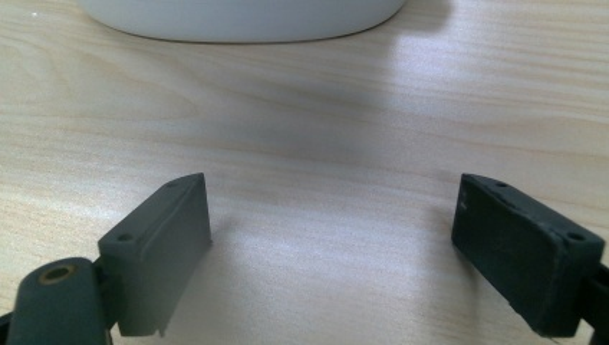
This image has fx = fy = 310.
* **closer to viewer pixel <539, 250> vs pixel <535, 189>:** Pixel <539, 250>.
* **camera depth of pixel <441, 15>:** 161 mm.
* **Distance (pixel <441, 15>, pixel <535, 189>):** 100 mm.
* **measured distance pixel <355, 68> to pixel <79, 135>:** 120 mm.
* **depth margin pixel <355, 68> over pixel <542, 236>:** 81 mm.
